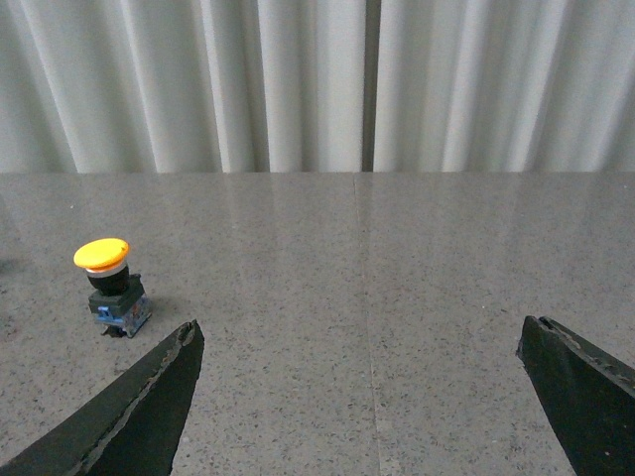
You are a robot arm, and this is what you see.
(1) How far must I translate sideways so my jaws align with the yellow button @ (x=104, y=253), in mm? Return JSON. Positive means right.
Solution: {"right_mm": -169}
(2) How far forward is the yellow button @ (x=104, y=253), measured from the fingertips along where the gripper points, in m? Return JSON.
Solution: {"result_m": 0.17}
